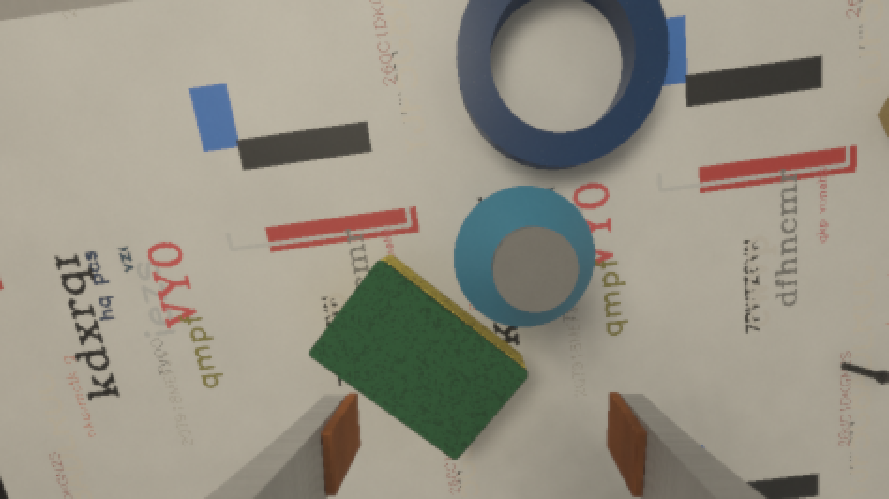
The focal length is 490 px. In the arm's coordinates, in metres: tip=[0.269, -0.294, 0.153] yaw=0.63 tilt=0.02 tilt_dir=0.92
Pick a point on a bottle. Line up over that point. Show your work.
Bottle: pixel (524, 257)
Spot straight below the gripper: (478, 294)
Gap right in the picture ≈ 0.015 m
Gap up in the picture ≈ 0.036 m
Picture right, in the arm's axes = (cos(yaw), sin(yaw)) = (cos(0.63), sin(0.63)) = (0.808, 0.589)
Picture up, in the arm's axes = (-sin(yaw), cos(yaw)) = (-0.589, 0.808)
Move = gap right * picture right + gap up * picture up = 0.015 * (0.808, 0.589) + 0.036 * (-0.589, 0.808) = (-0.009, 0.038) m
New position = tip + move = (0.269, -0.294) + (-0.009, 0.038) = (0.260, -0.256) m
Distance to move = sqrt((-0.009)^2 + 0.038^2) = 0.039 m
Lined up before moving (within 0.02 m)? 0.039 >= 0.02, so no
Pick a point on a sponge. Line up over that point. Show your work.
Sponge: pixel (421, 357)
Spot straight below the gripper: (478, 294)
Gap right in the picture ≈ -0.033 m
Gap up in the picture ≈ -0.029 m
Picture right, in the arm's axes = (cos(yaw), sin(yaw)) = (cos(0.63), sin(0.63)) = (0.808, 0.589)
Picture up, in the arm's axes = (-sin(yaw), cos(yaw)) = (-0.589, 0.808)
Move = gap right * picture right + gap up * picture up = -0.033 * (0.808, 0.589) + (-0.029) * (-0.589, 0.808) = (-0.010, -0.043) m
New position = tip + move = (0.269, -0.294) + (-0.010, -0.043) = (0.259, -0.337) m
Distance to move = sqrt((-0.010)^2 + (-0.043)^2) = 0.044 m
Lined up before moving (within 0.02 m)? 0.044 >= 0.02, so no
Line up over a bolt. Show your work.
Bolt: pixel (867, 372)
Spot straight below the gripper: (478, 294)
Gap right in the picture ≈ 0.247 m
Gap up in the picture ≈ -0.051 m
Picture right, in the arm's axes = (cos(yaw), sin(yaw)) = (cos(0.63), sin(0.63)) = (0.808, 0.589)
Picture up, in the arm's axes = (-sin(yaw), cos(yaw)) = (-0.589, 0.808)
Move = gap right * picture right + gap up * picture up = 0.247 * (0.808, 0.589) + (-0.051) * (-0.589, 0.808) = (0.230, 0.104) m
New position = tip + move = (0.269, -0.294) + (0.230, 0.104) = (0.499, -0.190) m
Distance to move = sqrt(0.230^2 + 0.104^2) = 0.252 m
Lined up before moving (within 0.02 m)? 0.252 >= 0.02, so no
